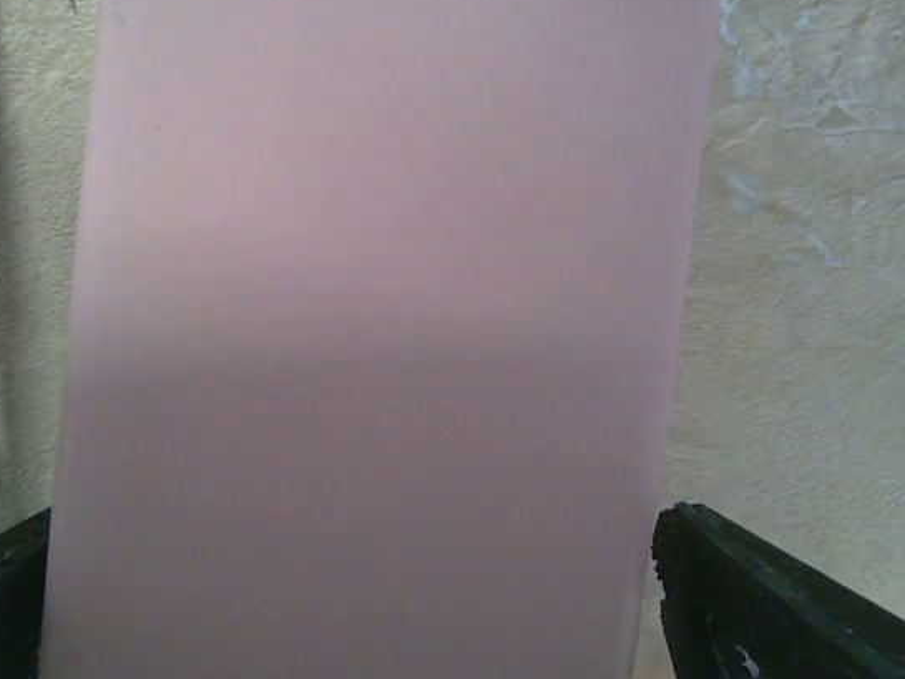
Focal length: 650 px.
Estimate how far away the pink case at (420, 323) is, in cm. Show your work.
Physical size ≈ 6.7 cm
Endpoints: (73, 293), (675, 346)
Size in pixels = √((675 − 73)² + (346 − 293)²) = 604 px
Depth = focal length × physical size ÷ size in pixels = 650 × 6.7 ÷ 604 = 7.2 cm
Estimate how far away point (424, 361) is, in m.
0.071
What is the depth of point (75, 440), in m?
0.068
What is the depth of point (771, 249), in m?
0.107
